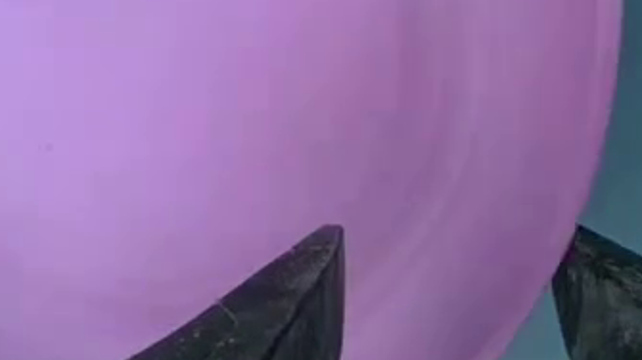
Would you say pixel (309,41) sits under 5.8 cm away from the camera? no
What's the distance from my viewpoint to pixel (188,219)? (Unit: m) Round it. 0.14 m
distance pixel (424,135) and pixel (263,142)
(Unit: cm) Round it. 3 cm
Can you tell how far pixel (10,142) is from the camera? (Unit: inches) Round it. 6 in
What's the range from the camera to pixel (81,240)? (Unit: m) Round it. 0.15 m
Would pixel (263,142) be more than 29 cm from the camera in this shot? no
